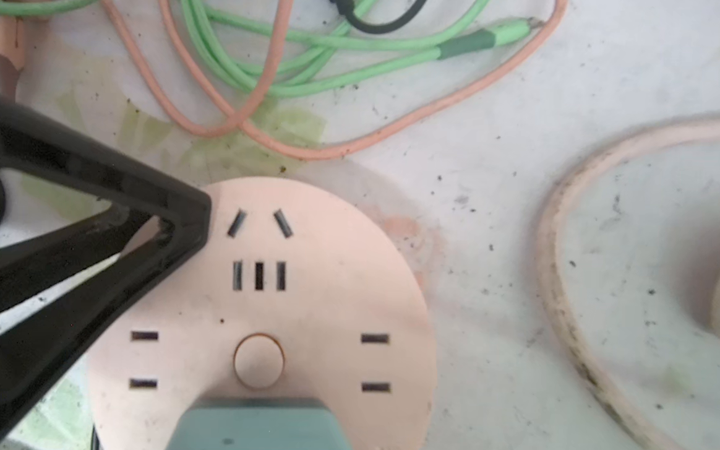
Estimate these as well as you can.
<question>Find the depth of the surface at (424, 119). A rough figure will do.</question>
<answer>Measured from the camera, the surface at (424, 119) is 16 centimeters away.</answer>
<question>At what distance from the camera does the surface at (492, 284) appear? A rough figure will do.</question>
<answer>The distance between the lens and the surface at (492, 284) is 16 centimeters.</answer>
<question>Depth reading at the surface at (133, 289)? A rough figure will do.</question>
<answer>The camera sees the surface at (133, 289) at a depth of 9 centimeters.</answer>
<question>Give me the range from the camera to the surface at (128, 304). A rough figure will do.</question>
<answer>The range from the camera to the surface at (128, 304) is 9 centimeters.</answer>
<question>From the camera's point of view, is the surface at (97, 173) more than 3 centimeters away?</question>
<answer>yes</answer>
